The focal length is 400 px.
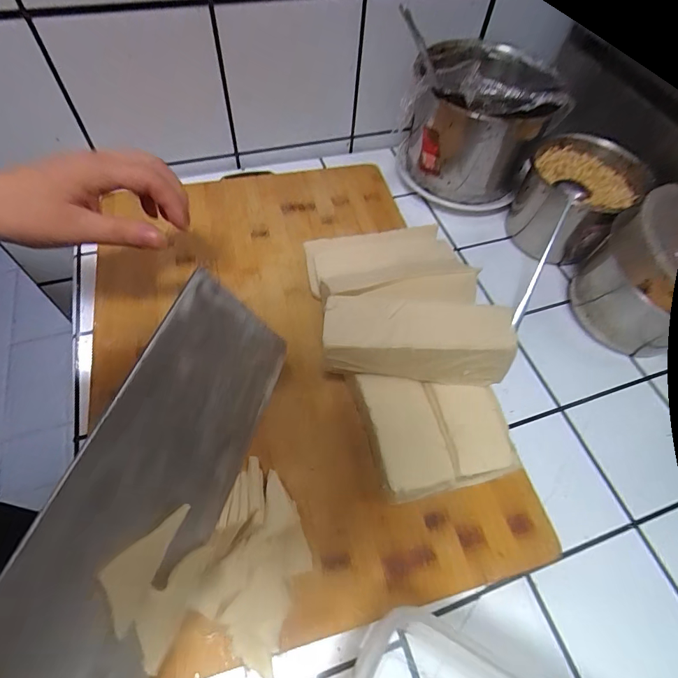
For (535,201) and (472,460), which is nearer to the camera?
(472,460)

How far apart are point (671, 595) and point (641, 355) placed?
0.204 m

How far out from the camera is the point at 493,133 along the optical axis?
0.401 m

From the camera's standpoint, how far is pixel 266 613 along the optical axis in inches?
9.38

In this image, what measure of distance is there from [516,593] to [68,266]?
594 mm

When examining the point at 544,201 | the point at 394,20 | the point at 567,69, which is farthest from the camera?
the point at 567,69

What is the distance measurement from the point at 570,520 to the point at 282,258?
0.337m

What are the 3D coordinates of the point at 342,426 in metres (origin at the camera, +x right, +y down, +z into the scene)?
(0.002, 0.069, 0.318)

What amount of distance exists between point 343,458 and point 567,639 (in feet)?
0.634

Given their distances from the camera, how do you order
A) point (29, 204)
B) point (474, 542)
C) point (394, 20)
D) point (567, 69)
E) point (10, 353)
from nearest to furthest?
1. point (29, 204)
2. point (474, 542)
3. point (394, 20)
4. point (567, 69)
5. point (10, 353)

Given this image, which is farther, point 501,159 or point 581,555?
point 501,159

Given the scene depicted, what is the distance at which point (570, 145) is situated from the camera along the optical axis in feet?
1.444

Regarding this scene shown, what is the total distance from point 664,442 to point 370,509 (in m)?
0.273

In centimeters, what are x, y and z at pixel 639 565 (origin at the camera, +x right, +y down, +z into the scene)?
(22.3, 16.8, 29.9)

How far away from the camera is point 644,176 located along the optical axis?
1.361 ft

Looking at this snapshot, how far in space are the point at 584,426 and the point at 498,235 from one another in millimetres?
232

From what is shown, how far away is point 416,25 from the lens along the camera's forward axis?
0.520 metres

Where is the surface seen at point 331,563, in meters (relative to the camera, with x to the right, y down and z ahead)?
(-0.005, 0.149, 0.268)

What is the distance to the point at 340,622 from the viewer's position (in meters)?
0.253

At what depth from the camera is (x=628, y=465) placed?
33.9cm

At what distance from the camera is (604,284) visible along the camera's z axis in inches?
15.22

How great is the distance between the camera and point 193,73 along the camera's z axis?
406 mm
